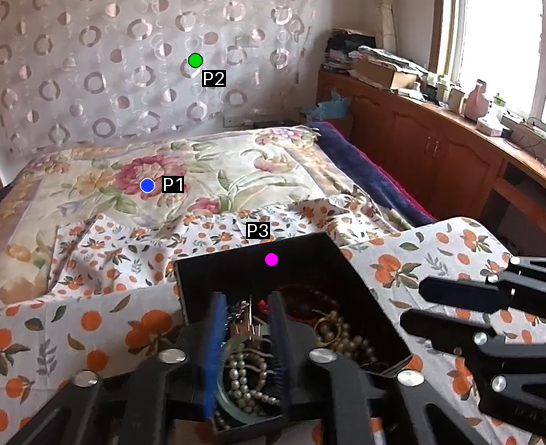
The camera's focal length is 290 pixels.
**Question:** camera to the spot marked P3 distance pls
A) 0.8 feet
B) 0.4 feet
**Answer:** A)

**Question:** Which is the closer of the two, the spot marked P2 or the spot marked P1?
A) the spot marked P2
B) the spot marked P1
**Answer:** B)

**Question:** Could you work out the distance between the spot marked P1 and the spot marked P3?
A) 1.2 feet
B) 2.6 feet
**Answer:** B)

